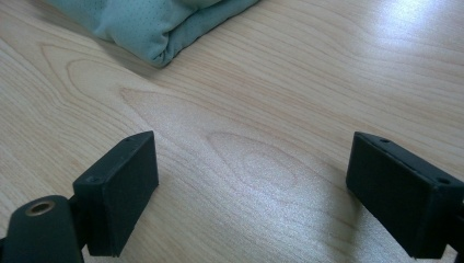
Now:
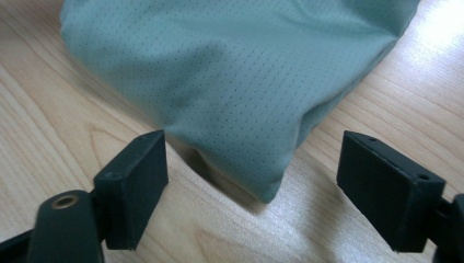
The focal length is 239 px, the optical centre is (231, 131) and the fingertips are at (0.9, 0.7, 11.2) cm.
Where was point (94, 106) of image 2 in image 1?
[44, 32]
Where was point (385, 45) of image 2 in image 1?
out of view
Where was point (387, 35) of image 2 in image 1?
out of view
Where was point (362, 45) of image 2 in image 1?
out of view
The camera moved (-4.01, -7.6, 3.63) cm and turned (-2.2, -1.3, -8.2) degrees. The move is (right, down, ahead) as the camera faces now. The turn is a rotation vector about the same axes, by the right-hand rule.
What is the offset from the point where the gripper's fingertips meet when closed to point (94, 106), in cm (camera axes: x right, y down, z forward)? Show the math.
Same point in image 1: (44, 32)
Lens distortion: small
Corrected for the turn = (44, 32) rotated by (2.2, 1.3, 8.2) degrees = (66, -3)
Disparity in y = -3 - 106 = -109 px
Pixels from centre = -3 - 131 = -134 px
Depth = (focal length × move down - pixels from centre × move ahead) / disparity = (239 × (-7.6) - (-134) × 3.63) / (-109) = (-1816.4 - (-486.42)) / (-109) = -1329.98 / (-109) = 12.2 cm
Right of the camera = (x - centre x) × depth / focal length = (94 - 231) × 12.2 / 239 = -7.0 cm
Down from the camera = (y - centre y) × depth / focal length = (106 - 131) × 12.2 / 239 = -1.3 cm
From the fingertips = (right, down, depth) - fingertips = (-7.0, -1.3, 12.2) - (0.9, 0.7, 11.2) = (-7.9, -2.0, 1.0) cm
Would closing now pinch that exact spot? no
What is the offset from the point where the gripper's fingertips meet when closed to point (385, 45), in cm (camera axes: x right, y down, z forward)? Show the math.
Same point in image 1: out of view, so can't triangulate
Depth by eye ≈ 12.4 cm
Right of the camera = (x - centre x) × depth / focal length = (385 - 231) × 12.4 / 239 = 8.0 cm
Down from the camera = (y - centre y) × depth / focal length = (45 - 131) × 12.4 / 239 = -4.5 cm
From the fingertips = (right, down, depth) - fingertips = (8.0, -4.5, 12.4) - (0.9, 0.7, 11.2) = (7.1, -5.2, 1.2) cm
Would closing now pinch that exact spot? no
